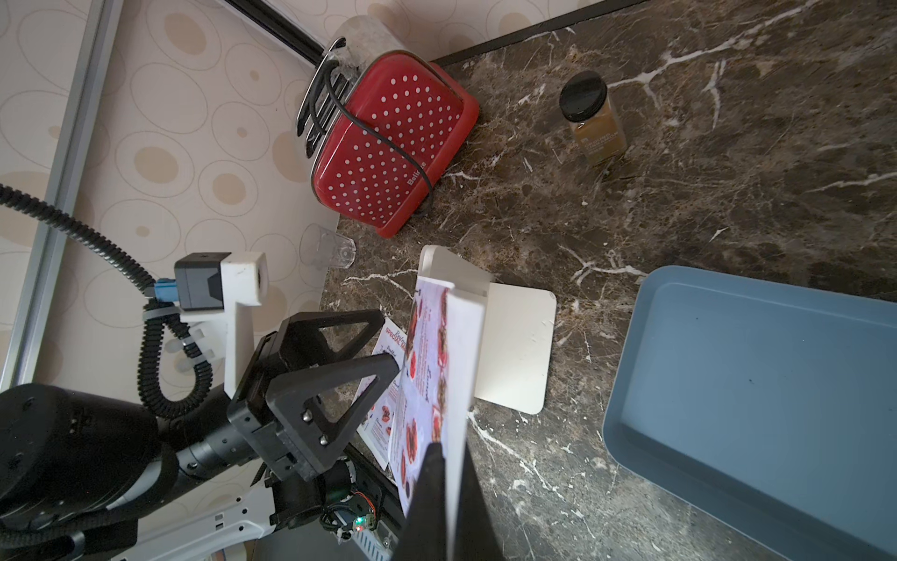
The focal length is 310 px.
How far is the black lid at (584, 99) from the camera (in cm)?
31.7
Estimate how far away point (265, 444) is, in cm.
20.1
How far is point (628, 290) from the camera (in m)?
0.354
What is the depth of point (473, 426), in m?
0.450
